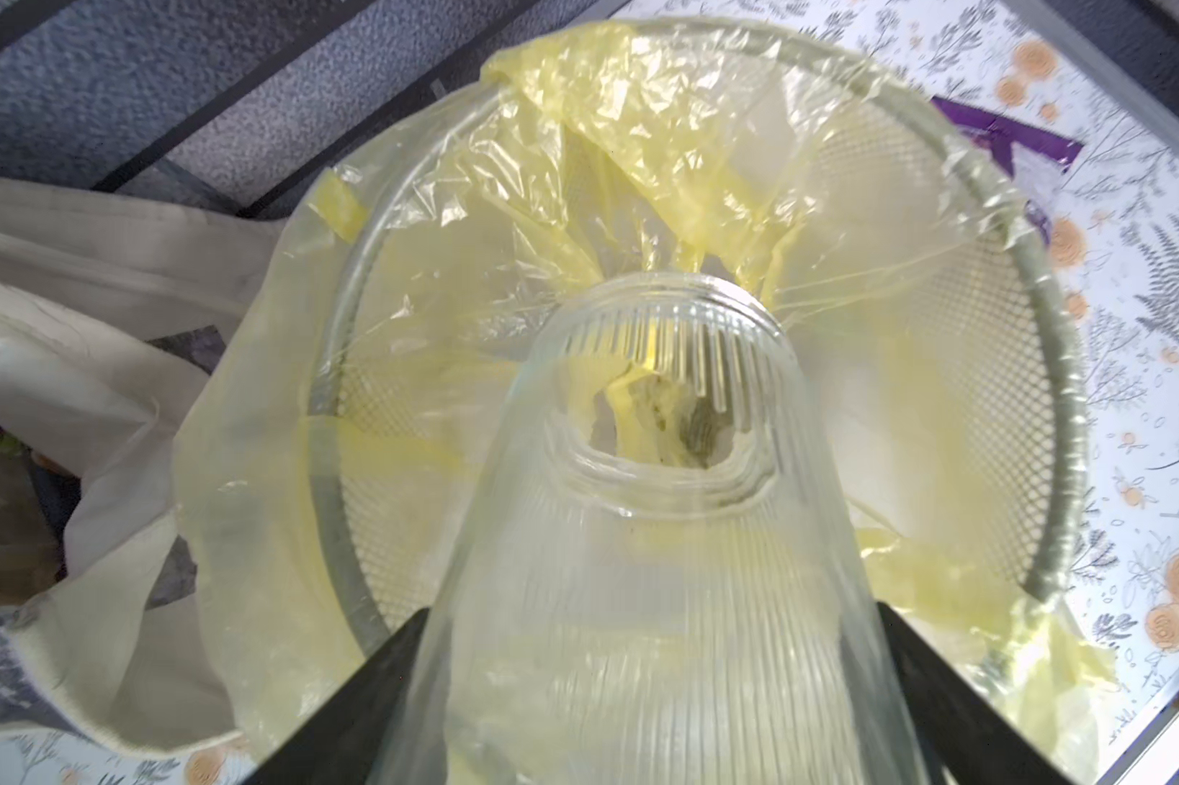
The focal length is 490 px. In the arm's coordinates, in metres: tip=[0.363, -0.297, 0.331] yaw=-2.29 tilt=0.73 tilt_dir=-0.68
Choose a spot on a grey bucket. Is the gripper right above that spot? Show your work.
Grey bucket: pixel (1059, 383)
Going straight down, the gripper lands at: (658, 521)
Gap right in the picture ≈ 0.121 m
Gap up in the picture ≈ 0.052 m
Picture right, in the arm's axes = (cos(yaw), sin(yaw)) = (cos(-2.29), sin(-2.29)) = (-0.659, -0.752)
Picture up, in the arm's axes = (-sin(yaw), cos(yaw)) = (0.752, -0.659)
Move = gap right × picture right + gap up × picture up = 0.121 × (-0.659, -0.752) + 0.052 × (0.752, -0.659) = (-0.041, -0.125) m
New position = tip + move = (0.363, -0.297) + (-0.041, -0.125) = (0.322, -0.422) m
Length of the move = √((-0.041)² + (-0.125)²) = 0.132 m
Lined up (within 0.02 m)? 0.132 ≥ 0.02, so no
